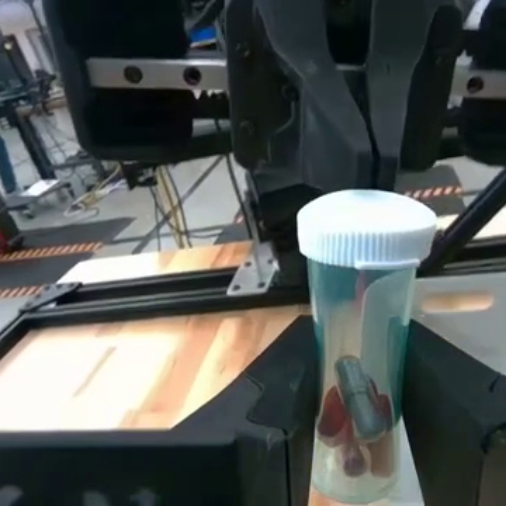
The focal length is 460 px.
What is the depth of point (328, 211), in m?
0.088
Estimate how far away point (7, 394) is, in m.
0.476
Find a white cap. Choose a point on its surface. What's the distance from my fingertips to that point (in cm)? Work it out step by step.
Where the fingertips would meet: at (358, 336), depth ≈ 11.0 cm
White cap: at (366, 229), depth ≈ 8.0 cm
Ahead = object depth - fingertip depth = 8.0 - 11.0 = -3.0 cm
Right of the fingertips ≈ -0.1 cm
Down from the fingertips ≈ -2.4 cm
Total distance = √(ahead² + right² + down²) = √((-3.0)² + (-0.1)² + (-2.4)²) = 3.8 cm
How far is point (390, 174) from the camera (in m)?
0.109
